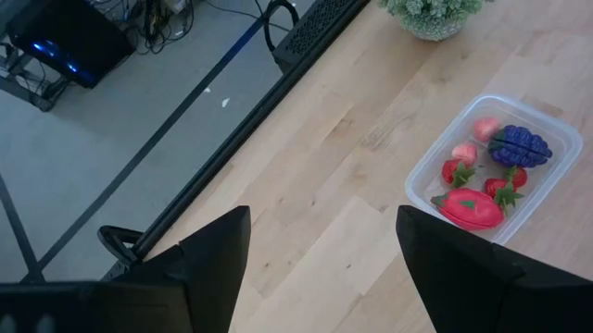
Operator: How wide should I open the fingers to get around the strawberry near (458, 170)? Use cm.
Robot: Roughly 3.4 cm.
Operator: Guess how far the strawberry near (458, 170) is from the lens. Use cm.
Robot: Roughly 36.3 cm.
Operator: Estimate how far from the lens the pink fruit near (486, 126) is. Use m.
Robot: Roughly 0.378 m.
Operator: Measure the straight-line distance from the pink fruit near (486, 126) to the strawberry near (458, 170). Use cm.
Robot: Roughly 7.4 cm.
